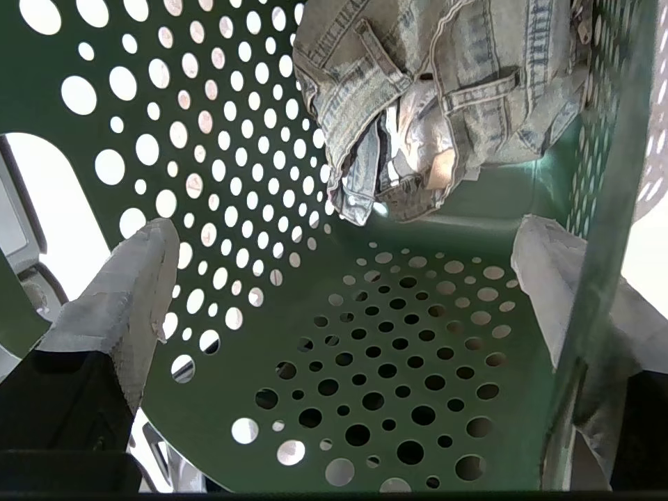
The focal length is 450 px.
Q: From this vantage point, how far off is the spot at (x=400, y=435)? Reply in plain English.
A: That's 0.290 meters.
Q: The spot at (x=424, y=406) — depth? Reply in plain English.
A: Approximately 0.307 meters.
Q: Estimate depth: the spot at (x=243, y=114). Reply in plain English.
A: It's about 0.339 meters away.
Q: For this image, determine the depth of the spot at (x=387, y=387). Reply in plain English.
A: 0.324 meters, roughly.
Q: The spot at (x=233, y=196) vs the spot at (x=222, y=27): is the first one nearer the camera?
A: No
